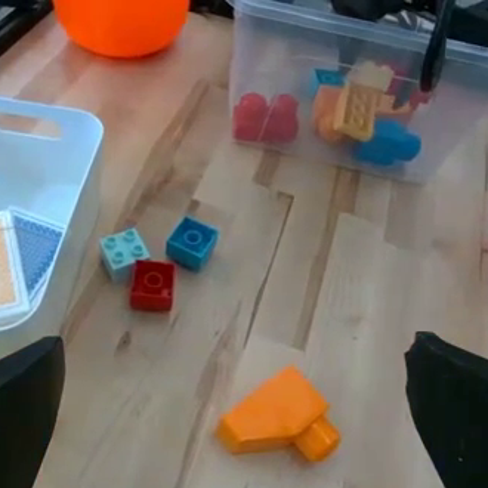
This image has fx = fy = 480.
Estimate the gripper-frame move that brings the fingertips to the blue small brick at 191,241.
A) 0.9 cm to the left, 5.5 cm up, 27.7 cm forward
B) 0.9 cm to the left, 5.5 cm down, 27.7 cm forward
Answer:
B
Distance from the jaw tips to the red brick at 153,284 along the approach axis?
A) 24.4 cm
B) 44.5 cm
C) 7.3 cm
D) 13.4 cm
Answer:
A
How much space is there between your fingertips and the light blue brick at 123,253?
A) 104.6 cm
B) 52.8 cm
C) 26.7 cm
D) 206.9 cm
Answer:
C
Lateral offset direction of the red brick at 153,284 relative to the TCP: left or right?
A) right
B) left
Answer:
B
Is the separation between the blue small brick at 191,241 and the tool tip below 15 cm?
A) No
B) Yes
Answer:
A
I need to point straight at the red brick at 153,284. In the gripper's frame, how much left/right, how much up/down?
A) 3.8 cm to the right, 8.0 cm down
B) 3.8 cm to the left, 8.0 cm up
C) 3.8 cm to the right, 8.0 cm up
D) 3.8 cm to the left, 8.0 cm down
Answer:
D
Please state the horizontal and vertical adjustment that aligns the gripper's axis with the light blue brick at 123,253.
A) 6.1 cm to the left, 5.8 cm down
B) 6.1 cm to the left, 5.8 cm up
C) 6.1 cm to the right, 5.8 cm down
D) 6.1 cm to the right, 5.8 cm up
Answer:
A
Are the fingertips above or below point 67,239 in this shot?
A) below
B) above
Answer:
A
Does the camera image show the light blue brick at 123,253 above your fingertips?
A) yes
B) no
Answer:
A
